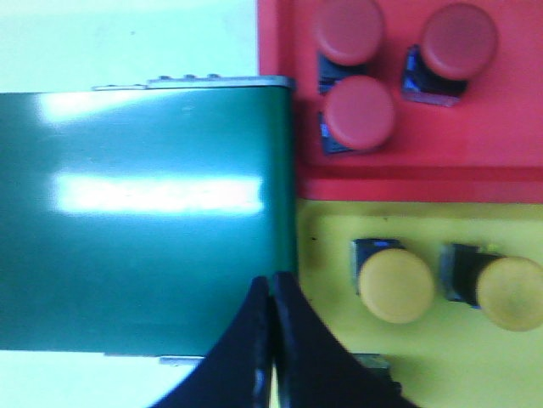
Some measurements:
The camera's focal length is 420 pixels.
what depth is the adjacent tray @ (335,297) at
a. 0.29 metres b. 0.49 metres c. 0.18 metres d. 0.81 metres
a
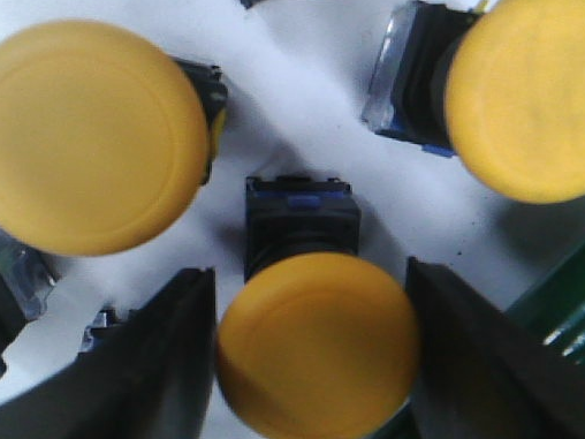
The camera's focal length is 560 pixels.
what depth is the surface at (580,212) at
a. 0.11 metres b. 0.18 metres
b
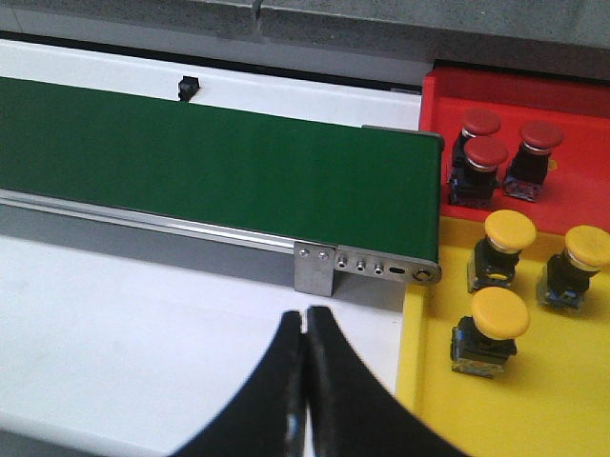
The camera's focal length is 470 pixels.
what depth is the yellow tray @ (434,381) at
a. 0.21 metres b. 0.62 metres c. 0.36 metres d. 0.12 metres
c
